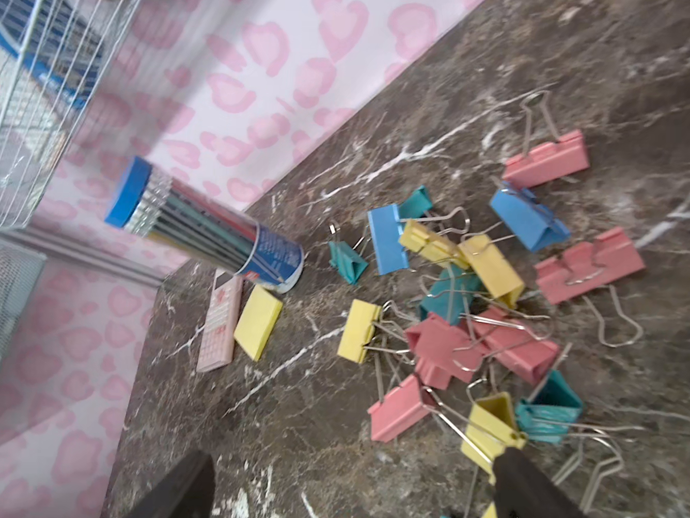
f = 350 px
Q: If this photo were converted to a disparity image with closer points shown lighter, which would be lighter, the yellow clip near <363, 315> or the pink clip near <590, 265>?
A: the pink clip
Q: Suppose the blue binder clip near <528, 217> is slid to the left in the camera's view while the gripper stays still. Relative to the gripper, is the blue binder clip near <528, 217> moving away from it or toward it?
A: toward it
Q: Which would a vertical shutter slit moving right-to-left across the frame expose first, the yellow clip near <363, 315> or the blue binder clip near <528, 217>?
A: the blue binder clip
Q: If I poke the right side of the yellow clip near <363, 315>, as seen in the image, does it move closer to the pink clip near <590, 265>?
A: no
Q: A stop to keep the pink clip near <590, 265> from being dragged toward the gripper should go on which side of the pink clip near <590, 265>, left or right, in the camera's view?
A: left
